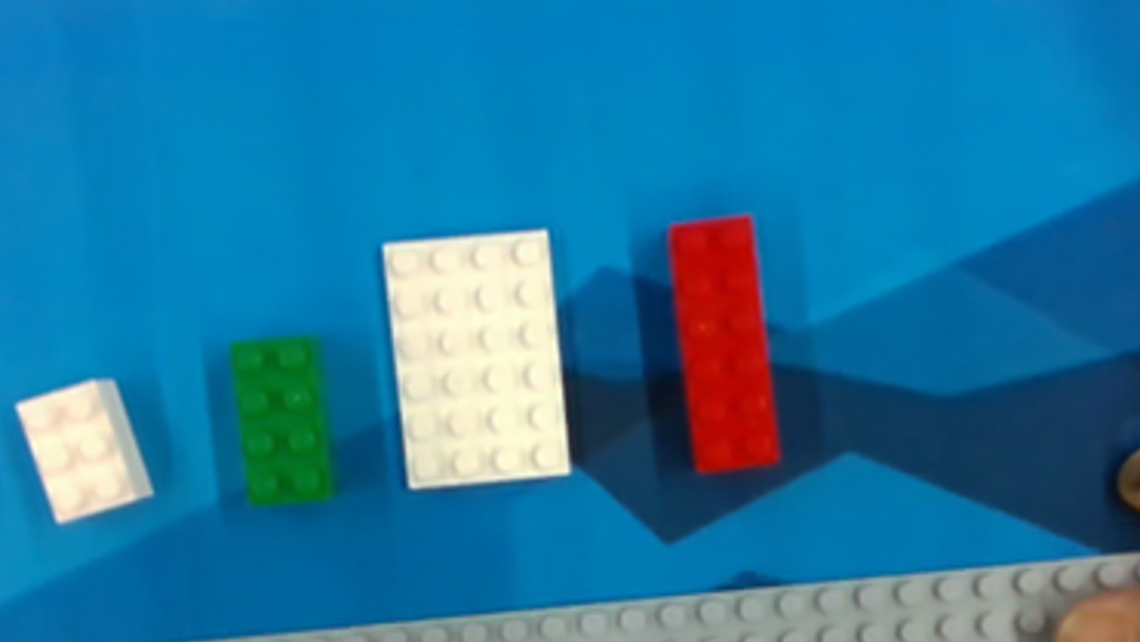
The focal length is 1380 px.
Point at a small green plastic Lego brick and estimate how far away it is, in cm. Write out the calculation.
Location: (278, 364)
Edge pixels: (273, 338), (293, 503)
Size in pixels = √((293 - 273)² + (503 - 338)²) = 166 px
Physical size ≈ 3.2 cm
Distance from the camera = focal length × physical size / size in pixels = 1380 × 3.2 / 166 = 26.6 cm
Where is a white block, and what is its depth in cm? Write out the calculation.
Location: (477, 345)
Edge pixels: (466, 237), (488, 482)
Size in pixels = √((488 - 466)² + (482 - 237)²) = 246 px
Physical size ≈ 4.8 cm
Distance from the camera = focal length × physical size / size in pixels = 1380 × 4.8 / 246 = 26.9 cm
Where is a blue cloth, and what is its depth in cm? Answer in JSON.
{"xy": [1120, 158], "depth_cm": 27.1}
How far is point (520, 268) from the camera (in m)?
0.269
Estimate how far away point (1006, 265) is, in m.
0.274
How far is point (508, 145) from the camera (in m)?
0.270
